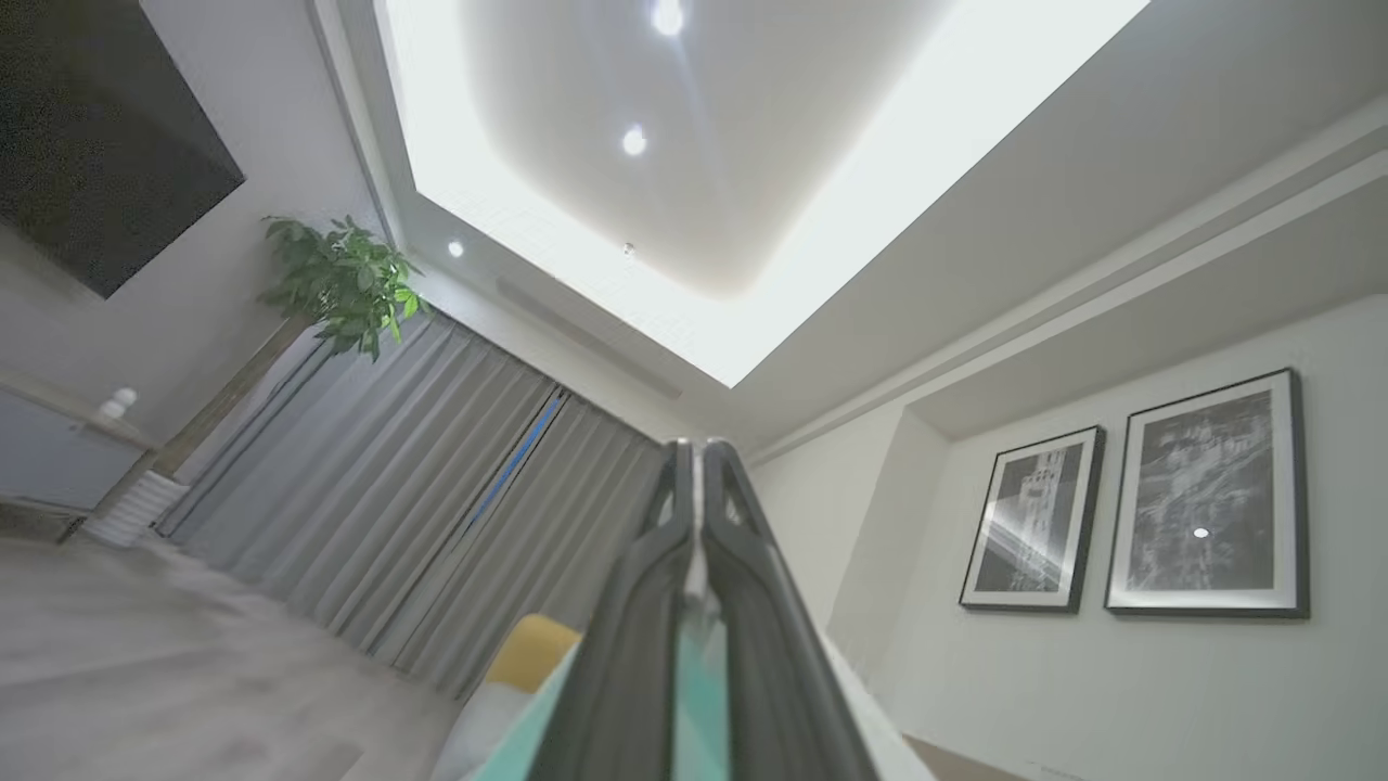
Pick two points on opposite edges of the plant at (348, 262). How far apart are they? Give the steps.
Real span ~ 57.3 cm
Endpoints: (306, 317), (371, 233)
Span in the image = sqrt((371 - 306)**2 + (317 - 233)**2) = 106 px
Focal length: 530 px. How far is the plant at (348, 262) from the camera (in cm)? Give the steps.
Depth = focal length * real span / span in the image = 530 * 57.3 / 106 = 286.5 cm
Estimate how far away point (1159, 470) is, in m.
1.381
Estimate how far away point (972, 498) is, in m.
2.030
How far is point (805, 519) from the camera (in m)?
2.629
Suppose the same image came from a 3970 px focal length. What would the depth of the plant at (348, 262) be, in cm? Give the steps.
Depth = focal length * real span / span in the image = 3970 * 57.3 / 106 = 2146.0 cm
